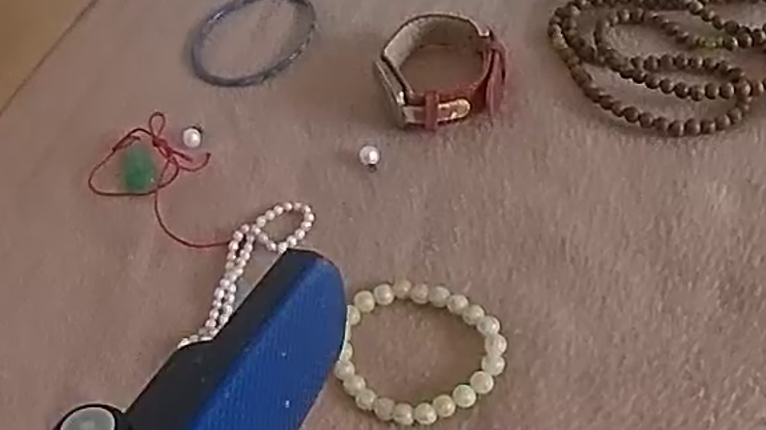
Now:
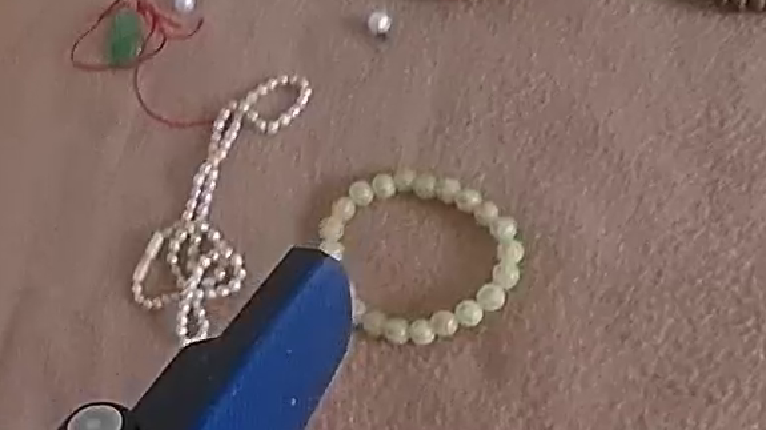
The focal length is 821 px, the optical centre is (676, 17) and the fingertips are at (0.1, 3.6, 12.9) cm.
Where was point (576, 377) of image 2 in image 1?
out of view
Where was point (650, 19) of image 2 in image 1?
[603, 147]
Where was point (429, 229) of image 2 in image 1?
[426, 330]
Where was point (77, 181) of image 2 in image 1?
[106, 295]
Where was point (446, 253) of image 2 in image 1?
[442, 349]
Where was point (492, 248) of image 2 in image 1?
[480, 343]
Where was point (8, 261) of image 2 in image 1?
[44, 365]
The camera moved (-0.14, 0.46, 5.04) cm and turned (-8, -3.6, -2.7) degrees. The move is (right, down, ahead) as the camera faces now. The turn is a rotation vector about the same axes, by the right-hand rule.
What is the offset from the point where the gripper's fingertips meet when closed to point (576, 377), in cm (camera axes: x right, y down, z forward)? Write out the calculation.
Match in image 1: out of view, so can't triangulate
Depth by eye ≈ 20.5 cm
Right of the camera ≈ -2.7 cm
Down from the camera ≈ 9.7 cm
Offset = (right, down, depth) - fingertips = (-2.7, 9.7, 20.5) - (0.1, 3.6, 12.9) = (-2.8, 6.1, 7.6) cm
Between the fingers? no
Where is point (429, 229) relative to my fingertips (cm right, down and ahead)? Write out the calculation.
Match in image 1: (426, 330)
Lens distortion: too large to triangulate
Depth by eye ≈ 23.4 cm
Right of the camera ≈ -7.5 cm
Down from the camera ≈ 6.4 cm
Offset = (right, down, depth) - fingertips = (-7.5, 6.4, 23.4) - (0.1, 3.6, 12.9) = (-7.6, 2.8, 10.5) cm
Between the fingers? no
